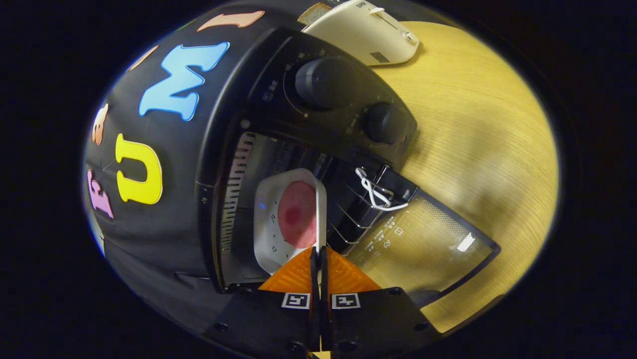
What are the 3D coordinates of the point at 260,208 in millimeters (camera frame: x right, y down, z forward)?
(-88, 37, 219)

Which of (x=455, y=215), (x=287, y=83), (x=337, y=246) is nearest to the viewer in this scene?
(x=287, y=83)

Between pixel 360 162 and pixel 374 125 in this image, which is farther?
pixel 360 162

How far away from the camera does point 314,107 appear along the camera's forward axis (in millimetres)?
83

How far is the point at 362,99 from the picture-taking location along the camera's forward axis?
9.6 centimetres

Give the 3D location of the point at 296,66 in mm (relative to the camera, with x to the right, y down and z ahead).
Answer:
(-14, -73, 63)

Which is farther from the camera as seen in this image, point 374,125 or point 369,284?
point 374,125

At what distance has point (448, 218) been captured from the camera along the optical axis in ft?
0.421

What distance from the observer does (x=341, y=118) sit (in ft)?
0.324

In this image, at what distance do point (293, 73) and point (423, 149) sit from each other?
0.559 feet

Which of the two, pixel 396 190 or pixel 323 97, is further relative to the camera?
pixel 396 190

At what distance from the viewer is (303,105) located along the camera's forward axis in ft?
0.266

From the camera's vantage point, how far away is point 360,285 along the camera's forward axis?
8.2 centimetres

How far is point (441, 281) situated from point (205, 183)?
0.746ft

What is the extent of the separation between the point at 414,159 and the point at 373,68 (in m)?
0.255

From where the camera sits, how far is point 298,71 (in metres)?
0.065

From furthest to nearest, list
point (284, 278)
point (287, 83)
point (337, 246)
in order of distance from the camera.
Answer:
point (337, 246) > point (284, 278) > point (287, 83)

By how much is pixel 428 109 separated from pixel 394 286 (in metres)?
0.262

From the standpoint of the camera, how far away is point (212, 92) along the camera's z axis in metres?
0.348

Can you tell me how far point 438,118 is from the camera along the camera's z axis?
14.8cm

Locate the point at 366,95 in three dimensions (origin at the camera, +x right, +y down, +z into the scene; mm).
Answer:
(30, -72, 95)

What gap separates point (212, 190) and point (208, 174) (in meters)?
0.012

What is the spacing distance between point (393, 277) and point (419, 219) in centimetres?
8.7
